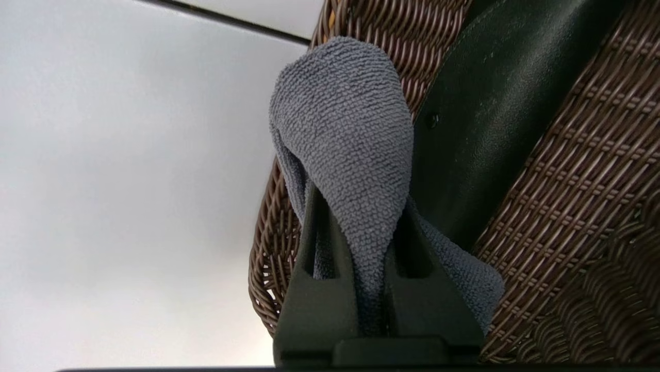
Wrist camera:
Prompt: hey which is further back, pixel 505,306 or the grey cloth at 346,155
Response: pixel 505,306

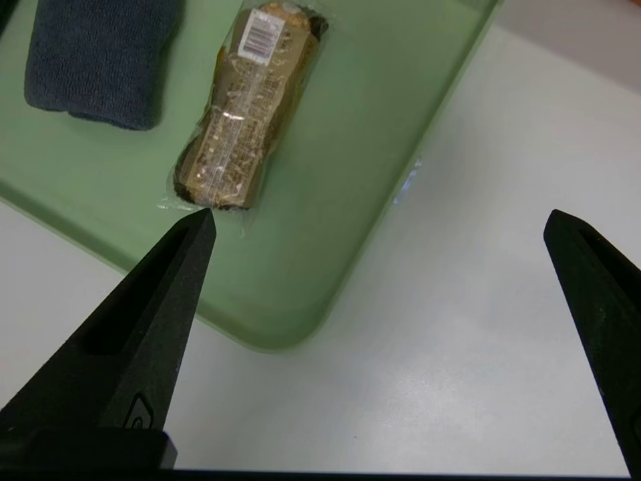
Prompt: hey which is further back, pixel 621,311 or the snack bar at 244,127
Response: the snack bar at 244,127

